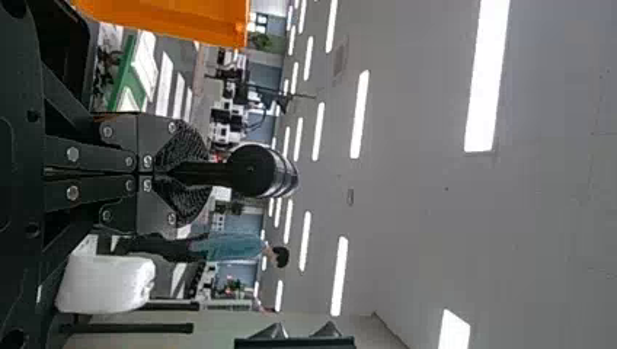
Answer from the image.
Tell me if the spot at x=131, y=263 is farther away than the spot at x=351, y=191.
No
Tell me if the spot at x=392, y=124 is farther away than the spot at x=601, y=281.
Yes
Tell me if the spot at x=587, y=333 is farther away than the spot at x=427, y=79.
No
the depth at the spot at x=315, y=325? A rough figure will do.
About 2.9 metres
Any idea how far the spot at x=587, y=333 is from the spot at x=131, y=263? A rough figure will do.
About 2.7 metres
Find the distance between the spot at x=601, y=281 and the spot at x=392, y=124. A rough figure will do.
About 2.5 metres
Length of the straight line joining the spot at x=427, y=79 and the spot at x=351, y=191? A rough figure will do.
About 2.0 metres
